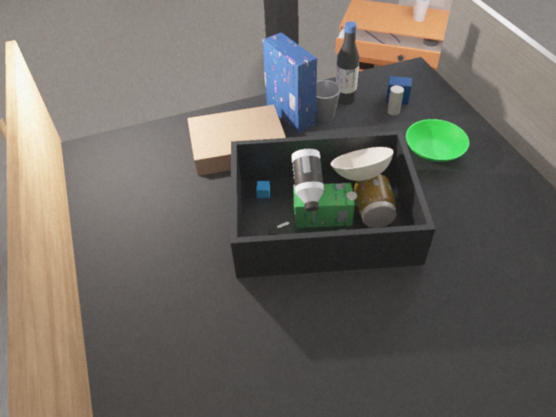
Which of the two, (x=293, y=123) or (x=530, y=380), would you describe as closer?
(x=530, y=380)

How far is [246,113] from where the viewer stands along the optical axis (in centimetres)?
136.0

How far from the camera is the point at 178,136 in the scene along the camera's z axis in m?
1.39

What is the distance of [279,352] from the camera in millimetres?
961

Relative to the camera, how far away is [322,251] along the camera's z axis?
3.363 feet

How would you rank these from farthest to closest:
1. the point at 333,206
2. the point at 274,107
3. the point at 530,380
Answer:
the point at 274,107 → the point at 333,206 → the point at 530,380

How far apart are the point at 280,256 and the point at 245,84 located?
189.0 cm

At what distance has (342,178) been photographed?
125.9cm

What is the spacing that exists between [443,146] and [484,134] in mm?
132

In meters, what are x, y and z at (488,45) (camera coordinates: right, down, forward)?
(0.589, -0.457, 1.419)

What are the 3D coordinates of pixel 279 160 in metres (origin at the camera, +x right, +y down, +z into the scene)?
(0.003, -0.116, 1.222)

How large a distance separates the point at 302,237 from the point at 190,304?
26.8 centimetres

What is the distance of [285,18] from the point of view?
2.66m

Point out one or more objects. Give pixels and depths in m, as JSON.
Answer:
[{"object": "box", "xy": [227, 129], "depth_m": 1.319}, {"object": "cube", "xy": [263, 189], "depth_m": 1.202}, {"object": "cup", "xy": [326, 104], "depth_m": 1.357}]

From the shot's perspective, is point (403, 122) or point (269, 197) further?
point (403, 122)

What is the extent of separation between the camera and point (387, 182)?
1.15 metres

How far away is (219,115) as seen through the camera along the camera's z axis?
1359mm

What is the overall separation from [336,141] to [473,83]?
60.8 cm
